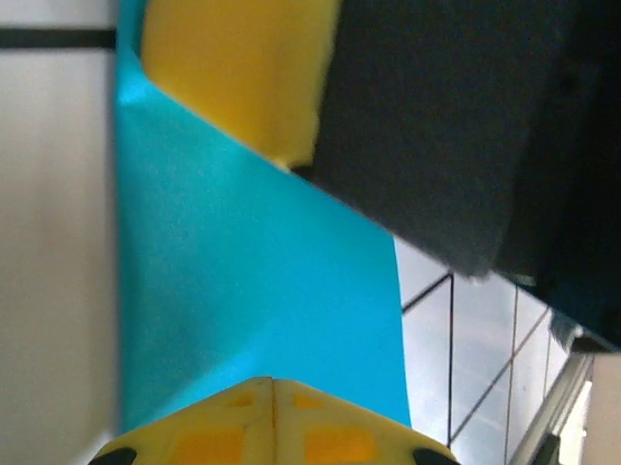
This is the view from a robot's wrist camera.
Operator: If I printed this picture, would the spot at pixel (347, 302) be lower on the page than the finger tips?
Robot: No.
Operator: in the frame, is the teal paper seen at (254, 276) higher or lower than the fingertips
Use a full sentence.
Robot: The teal paper seen at (254, 276) is higher in the frame.
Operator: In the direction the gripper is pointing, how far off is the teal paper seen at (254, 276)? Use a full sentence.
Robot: Moving straight along its axis, the tool tip reaches the level of the teal paper seen at (254, 276) after 0.031 meters.
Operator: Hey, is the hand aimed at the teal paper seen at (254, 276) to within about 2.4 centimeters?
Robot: Yes.
